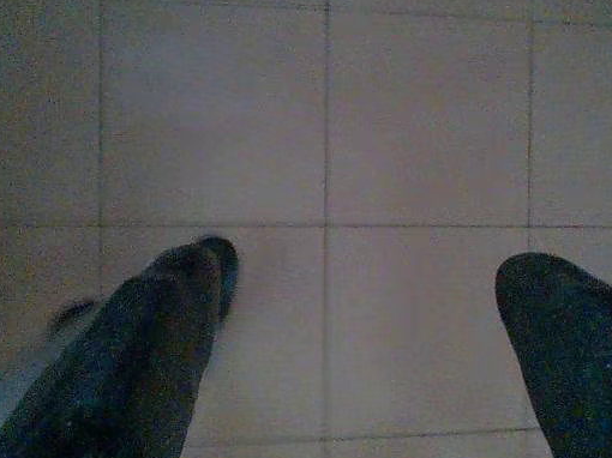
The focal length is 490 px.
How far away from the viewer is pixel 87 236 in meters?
0.613

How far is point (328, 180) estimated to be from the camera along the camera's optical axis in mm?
646

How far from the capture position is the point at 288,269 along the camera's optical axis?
0.637m

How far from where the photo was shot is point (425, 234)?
2.157 ft

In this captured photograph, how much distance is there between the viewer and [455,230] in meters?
0.661

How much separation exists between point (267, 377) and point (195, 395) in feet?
1.911

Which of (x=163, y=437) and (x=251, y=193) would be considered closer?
(x=163, y=437)

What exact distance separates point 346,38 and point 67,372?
646mm

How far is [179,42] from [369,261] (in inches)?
14.91

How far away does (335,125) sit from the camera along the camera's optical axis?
0.644 meters

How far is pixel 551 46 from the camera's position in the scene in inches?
26.38

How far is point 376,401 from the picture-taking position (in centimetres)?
65.1

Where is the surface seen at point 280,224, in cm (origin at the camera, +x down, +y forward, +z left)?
(-0.6, 63.8, 3.5)

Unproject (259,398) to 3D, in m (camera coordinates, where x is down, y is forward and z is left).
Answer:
(0.227, 0.636, 0.062)

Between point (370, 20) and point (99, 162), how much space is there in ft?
1.315

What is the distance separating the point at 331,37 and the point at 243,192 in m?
0.237

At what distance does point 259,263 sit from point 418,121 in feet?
0.946

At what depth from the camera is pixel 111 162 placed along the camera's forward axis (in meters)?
0.615

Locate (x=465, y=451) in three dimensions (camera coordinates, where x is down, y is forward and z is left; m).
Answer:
(0.308, 0.650, -0.220)

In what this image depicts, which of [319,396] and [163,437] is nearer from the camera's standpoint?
[163,437]
